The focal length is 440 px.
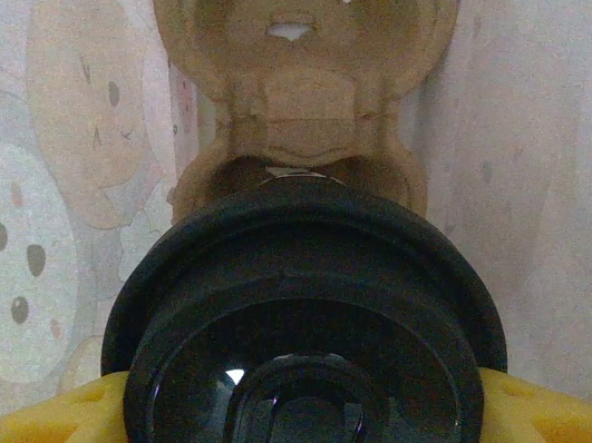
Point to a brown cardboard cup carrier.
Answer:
(296, 87)

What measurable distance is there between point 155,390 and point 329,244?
3.9 centimetres

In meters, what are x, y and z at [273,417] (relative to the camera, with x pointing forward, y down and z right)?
(0.073, 0.034, -0.004)

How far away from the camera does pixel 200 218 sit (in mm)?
82

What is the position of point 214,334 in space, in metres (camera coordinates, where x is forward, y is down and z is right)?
(0.072, 0.019, -0.014)

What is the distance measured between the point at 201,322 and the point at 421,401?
0.134 feet

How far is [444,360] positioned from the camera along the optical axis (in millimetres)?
72

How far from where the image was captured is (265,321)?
72mm

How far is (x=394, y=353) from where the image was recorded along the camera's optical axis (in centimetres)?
7.3

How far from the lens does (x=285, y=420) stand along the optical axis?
7.4 centimetres

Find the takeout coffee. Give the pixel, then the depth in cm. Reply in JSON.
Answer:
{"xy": [301, 354], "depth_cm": 7.2}

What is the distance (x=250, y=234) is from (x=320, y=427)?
0.04 meters

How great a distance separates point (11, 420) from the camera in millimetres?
71

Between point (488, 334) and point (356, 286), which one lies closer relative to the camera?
point (356, 286)

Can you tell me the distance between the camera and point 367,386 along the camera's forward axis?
0.236 feet

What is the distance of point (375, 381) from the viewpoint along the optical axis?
7.4 centimetres

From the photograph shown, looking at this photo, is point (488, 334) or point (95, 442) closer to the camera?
point (95, 442)
